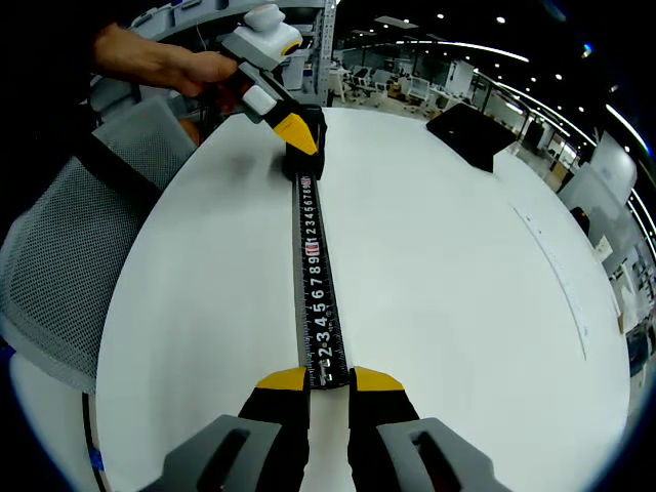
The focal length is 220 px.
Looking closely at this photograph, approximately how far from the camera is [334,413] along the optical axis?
0.111 m

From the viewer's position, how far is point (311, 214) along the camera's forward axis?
19.2cm

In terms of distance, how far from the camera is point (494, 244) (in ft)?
0.719

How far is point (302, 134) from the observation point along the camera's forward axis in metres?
0.165

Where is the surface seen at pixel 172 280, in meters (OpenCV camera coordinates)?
(-0.139, 0.018, 0.154)

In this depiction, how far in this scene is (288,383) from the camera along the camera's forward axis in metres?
0.084

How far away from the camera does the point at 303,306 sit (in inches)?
5.26

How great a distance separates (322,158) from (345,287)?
0.156 metres

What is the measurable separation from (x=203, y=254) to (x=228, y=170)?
0.506ft

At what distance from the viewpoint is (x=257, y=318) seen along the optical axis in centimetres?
14.6

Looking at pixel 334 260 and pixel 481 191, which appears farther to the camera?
pixel 481 191

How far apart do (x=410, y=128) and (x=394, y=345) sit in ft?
1.693

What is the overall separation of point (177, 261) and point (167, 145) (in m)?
0.276

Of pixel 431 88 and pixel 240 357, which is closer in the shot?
pixel 240 357

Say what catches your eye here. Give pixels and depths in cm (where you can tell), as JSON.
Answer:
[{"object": "blade", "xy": [312, 277], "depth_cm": 14.8}, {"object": "mesh chair", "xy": [50, 267]}, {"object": "case", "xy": [317, 162], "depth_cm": 23.3}]

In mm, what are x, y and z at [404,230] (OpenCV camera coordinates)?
(75, -31, 212)

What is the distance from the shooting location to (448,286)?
176mm

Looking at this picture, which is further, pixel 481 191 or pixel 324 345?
pixel 481 191
